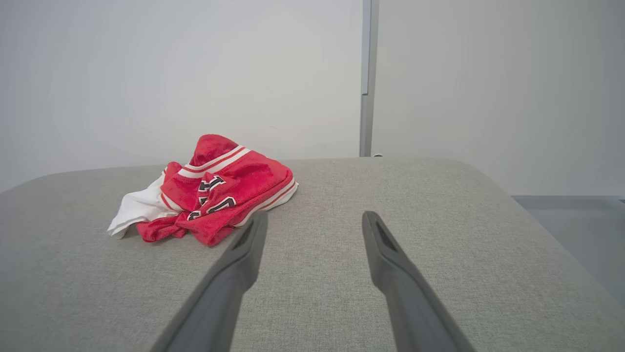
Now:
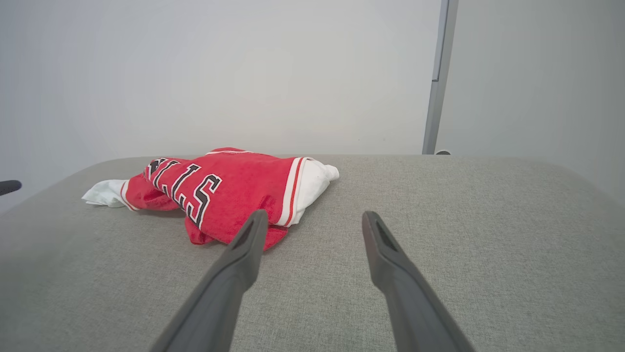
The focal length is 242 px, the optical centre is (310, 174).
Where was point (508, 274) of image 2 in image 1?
[403, 239]
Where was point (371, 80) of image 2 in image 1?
[310, 93]
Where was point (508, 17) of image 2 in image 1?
[418, 41]
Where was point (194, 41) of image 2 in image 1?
[139, 55]
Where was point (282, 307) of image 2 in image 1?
hidden
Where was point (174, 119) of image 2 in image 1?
[119, 131]
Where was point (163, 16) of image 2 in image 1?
[107, 31]
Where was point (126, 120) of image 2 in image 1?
[65, 134]
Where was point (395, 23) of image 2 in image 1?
[327, 44]
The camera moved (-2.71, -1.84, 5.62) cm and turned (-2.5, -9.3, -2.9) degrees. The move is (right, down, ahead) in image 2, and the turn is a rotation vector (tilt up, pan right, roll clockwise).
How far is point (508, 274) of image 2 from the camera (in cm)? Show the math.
Match in image 1: (403, 239)
Lens distortion: too large to triangulate
Depth: about 20.9 cm
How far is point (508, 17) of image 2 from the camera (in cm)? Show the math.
Match in image 1: (418, 41)
Lens distortion: too large to triangulate
Depth: about 47.5 cm
